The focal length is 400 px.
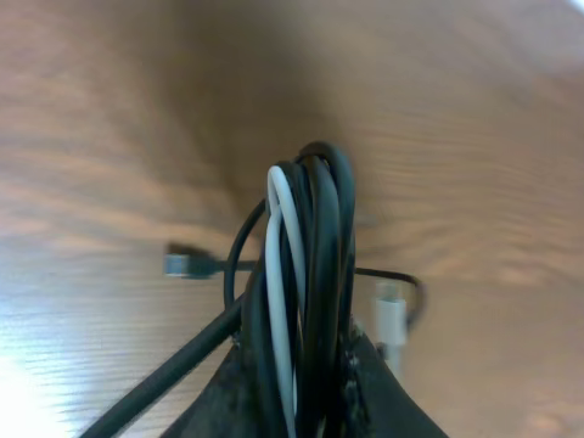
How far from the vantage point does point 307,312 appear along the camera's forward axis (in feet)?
0.263

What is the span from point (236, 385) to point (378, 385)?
2.4cm

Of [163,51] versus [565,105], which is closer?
[163,51]

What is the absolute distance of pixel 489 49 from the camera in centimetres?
39.2

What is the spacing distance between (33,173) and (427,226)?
30.3 centimetres

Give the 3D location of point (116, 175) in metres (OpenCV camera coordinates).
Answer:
(-0.101, -0.025, 0.226)

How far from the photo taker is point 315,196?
93mm

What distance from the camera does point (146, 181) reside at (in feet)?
0.769

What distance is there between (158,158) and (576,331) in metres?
0.567

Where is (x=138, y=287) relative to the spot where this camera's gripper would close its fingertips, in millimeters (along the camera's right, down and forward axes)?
(-92, 7, 141)

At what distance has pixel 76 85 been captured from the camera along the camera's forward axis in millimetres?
213

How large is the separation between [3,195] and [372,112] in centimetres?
25.5

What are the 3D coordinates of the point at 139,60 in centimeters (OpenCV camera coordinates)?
(-8.9, -9.2, 22.8)

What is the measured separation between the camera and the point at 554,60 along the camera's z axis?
45.3 centimetres

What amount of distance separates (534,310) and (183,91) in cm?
45.6

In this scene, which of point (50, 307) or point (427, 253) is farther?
point (427, 253)

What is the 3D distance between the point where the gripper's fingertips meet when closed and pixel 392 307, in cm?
25.7

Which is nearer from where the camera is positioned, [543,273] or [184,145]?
[184,145]

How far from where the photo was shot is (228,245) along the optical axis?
0.263 meters

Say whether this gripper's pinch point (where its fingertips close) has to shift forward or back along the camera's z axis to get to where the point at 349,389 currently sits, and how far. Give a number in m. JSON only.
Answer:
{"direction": "back", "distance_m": 0.030}

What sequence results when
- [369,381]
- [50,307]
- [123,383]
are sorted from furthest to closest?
[123,383]
[50,307]
[369,381]

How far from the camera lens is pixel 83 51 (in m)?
0.214

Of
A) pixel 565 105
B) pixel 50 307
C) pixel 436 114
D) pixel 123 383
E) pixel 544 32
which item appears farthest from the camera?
pixel 565 105

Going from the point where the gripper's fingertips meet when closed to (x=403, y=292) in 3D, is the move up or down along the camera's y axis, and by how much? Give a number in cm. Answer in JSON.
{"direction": "down", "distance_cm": 3.1}

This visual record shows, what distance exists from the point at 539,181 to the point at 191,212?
1.328ft

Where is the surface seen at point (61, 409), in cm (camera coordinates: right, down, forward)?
(-12.8, 10.6, 21.8)

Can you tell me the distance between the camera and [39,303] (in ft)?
0.690
